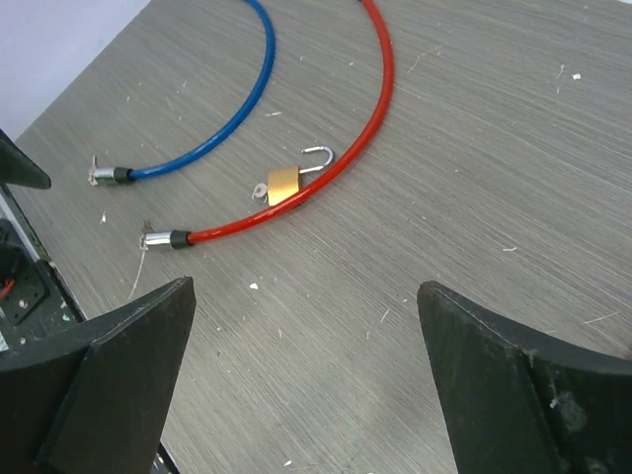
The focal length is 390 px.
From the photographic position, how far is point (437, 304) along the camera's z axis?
12.7cm

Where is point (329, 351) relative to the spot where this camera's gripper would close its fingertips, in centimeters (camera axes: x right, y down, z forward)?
(2.1, 9.4, 24.7)

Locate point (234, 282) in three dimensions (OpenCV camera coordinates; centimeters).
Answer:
(-9.0, 4.9, 45.9)

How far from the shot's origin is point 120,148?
0.608 metres

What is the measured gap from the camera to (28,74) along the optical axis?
0.713 metres

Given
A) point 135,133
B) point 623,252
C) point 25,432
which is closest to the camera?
point 25,432

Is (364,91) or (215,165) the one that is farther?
(215,165)

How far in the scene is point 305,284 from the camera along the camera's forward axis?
429mm

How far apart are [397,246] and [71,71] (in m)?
0.742

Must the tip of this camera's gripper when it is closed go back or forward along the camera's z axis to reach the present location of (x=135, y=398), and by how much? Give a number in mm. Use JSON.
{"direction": "back", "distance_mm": 48}

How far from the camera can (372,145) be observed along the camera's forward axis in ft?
1.520

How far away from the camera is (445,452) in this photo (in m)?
0.334

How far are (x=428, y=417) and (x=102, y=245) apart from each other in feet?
1.562

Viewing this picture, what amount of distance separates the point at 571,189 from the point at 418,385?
24.2cm

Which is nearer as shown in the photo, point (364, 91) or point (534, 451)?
point (534, 451)

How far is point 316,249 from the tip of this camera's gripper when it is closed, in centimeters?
29.1

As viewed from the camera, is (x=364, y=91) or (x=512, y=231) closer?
(x=512, y=231)

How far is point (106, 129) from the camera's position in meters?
0.637

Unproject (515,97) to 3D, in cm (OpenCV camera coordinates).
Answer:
(22.8, -16.0, 42.6)

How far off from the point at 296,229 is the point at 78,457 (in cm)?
38.5

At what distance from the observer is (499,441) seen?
87 mm

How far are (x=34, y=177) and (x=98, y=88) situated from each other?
16.09 inches

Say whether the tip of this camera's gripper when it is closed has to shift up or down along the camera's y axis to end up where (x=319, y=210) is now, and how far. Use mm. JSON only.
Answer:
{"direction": "up", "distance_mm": 54}

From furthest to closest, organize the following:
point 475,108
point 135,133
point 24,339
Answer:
point 135,133 → point 24,339 → point 475,108

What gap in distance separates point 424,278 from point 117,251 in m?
0.411

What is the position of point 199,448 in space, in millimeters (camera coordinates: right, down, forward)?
(-116, 218, 404)

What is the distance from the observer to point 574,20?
436 millimetres
